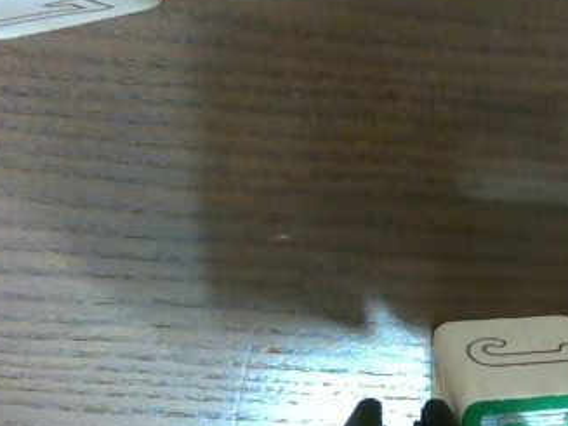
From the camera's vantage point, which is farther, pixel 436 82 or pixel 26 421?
pixel 26 421

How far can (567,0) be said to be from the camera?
9.4cm

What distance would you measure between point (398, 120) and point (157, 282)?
0.055 meters

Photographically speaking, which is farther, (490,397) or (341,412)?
(341,412)

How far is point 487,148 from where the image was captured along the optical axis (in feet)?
0.331

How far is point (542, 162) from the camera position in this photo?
0.100 metres

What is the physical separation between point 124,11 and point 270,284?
0.054m

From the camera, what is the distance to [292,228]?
10.9 cm

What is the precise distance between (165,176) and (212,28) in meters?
0.028

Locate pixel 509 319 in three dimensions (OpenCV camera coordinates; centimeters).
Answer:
(4.5, 2.1, 10.6)

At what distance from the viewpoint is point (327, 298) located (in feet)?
0.364

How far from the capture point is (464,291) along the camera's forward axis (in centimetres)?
10.7

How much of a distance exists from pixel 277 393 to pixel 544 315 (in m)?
0.057

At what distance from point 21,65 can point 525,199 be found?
9.3 centimetres

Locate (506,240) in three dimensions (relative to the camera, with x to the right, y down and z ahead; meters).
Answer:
(0.043, 0.005, 0.104)

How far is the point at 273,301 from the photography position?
0.112 metres

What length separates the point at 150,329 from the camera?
0.383 feet

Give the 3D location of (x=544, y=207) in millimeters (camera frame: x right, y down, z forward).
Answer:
(50, -1, 102)

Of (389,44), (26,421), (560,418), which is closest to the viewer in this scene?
(560,418)

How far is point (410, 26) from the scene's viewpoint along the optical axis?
0.098 m

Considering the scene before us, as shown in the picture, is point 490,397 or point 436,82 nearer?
point 490,397

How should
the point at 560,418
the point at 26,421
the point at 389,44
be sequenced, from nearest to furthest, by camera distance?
the point at 560,418
the point at 389,44
the point at 26,421
